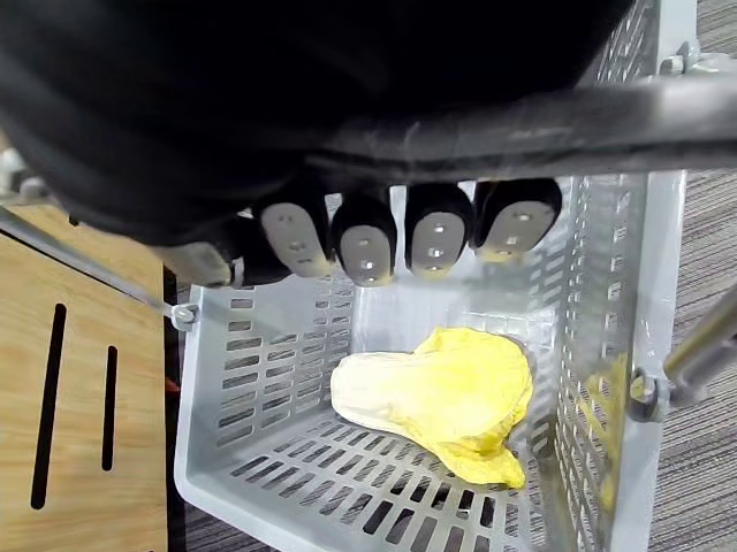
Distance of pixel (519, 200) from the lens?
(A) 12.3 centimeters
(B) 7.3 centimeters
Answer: B
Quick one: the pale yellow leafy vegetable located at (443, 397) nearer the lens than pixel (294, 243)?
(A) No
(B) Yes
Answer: A
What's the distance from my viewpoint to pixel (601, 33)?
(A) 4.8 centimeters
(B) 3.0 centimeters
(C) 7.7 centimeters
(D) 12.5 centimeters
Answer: A
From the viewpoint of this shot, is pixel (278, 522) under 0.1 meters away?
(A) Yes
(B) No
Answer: B
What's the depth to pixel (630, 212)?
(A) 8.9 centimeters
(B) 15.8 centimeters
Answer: B
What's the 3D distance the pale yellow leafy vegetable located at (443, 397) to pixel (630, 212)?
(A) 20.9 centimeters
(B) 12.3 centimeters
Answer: A
